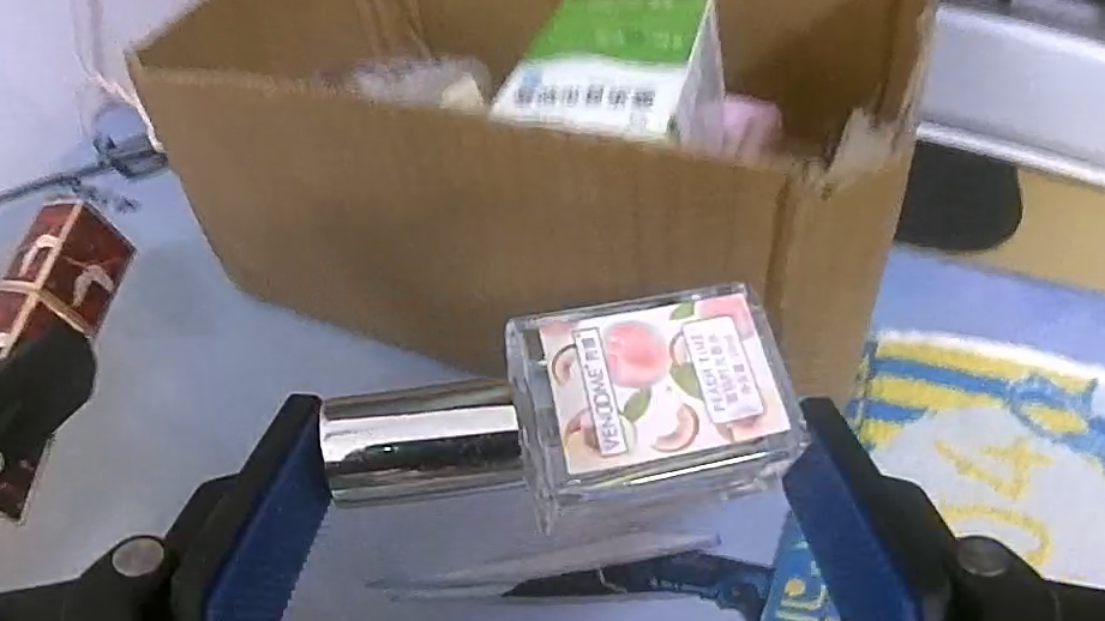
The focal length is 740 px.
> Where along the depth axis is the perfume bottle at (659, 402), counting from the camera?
Approximately 10.7 centimeters.
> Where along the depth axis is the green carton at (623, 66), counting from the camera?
Approximately 18.3 centimeters.
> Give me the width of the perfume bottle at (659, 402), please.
About 4.2 centimeters.
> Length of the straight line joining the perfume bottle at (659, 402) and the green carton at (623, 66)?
I'd say 10.0 centimeters.
